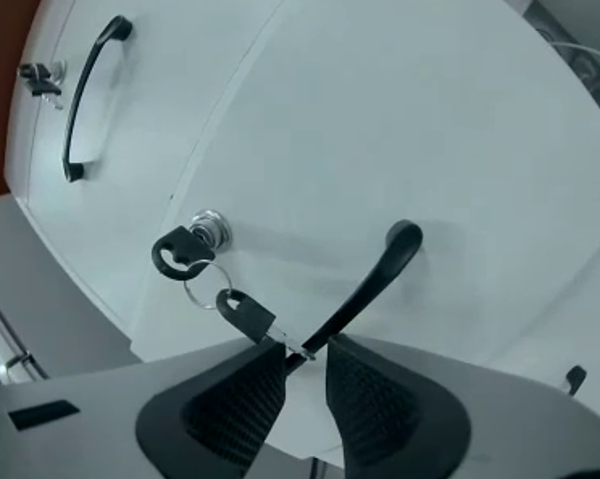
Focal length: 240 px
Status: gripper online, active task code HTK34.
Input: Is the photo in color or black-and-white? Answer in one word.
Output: Color
Input: Say which is nearer to the lens: the spot at 225,186 or the spot at 281,62.
Output: Between the spot at 225,186 and the spot at 281,62, the one that comes first in depth is the spot at 281,62.
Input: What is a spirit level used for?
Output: A spirit level is used to check whether a surface is perfectly horizontal or vertical.
Input: Okay, the key at 179,254 versus the spot at 404,28: which one's closer to the camera?
Output: Between the spot at 404,28 and the key at 179,254, the nearer to the camera turns out to be the spot at 404,28.
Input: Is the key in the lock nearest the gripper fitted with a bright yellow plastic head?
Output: No, the head of that key is black.
Input: Let me know the depth of the spot at 205,237. Answer in centimeters.
Output: From the lens, the spot at 205,237 is about 9.7 centimeters away.
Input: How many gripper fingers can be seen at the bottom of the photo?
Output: Two gripper fingers can be seen.
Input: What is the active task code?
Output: The active task code is HTK34.
